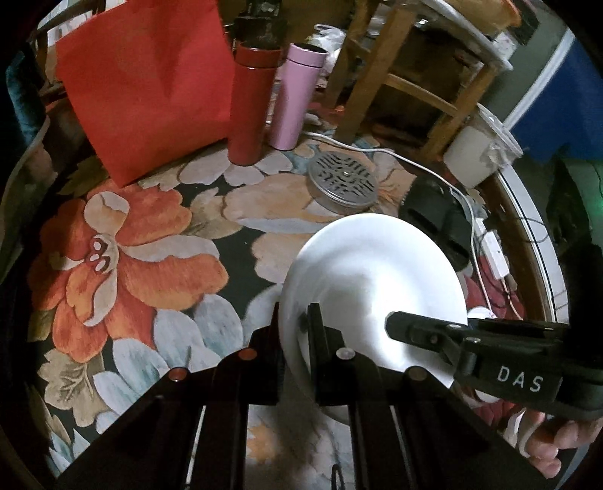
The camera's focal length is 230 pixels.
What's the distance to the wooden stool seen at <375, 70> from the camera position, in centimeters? around 32.8cm
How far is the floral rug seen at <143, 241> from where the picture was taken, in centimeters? around 28.8cm
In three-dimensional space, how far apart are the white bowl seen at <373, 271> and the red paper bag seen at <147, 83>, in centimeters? around 33.5cm
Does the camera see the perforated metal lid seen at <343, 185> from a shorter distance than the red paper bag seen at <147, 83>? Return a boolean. false
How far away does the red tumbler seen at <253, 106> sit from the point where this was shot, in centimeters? around 29.2cm
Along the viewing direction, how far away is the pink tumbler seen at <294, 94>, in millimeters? around 327mm
